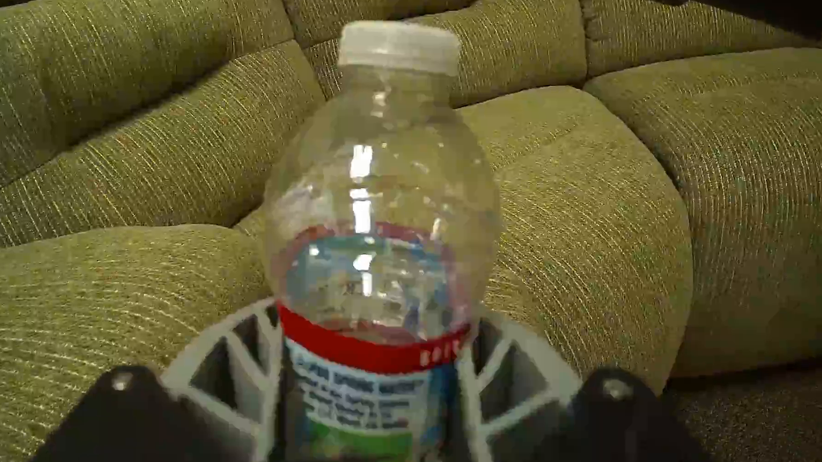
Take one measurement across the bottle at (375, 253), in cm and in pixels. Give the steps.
Real size: about 5.1 cm
Opposite edges: (265, 227), (486, 280)
Apparent size = sqrt((486 - 265)^2 + (280 - 227)^2) = 227 px
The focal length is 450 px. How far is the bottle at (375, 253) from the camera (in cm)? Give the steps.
Depth = focal length * real size / apparent size = 450 * 5.1 / 227 = 10.1 cm
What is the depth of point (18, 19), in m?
0.482
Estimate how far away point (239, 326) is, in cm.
10.1
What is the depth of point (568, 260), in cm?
44.0
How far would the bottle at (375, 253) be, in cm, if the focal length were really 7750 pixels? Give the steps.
Depth = focal length * real size / apparent size = 7750 * 5.1 / 227 = 174.1 cm
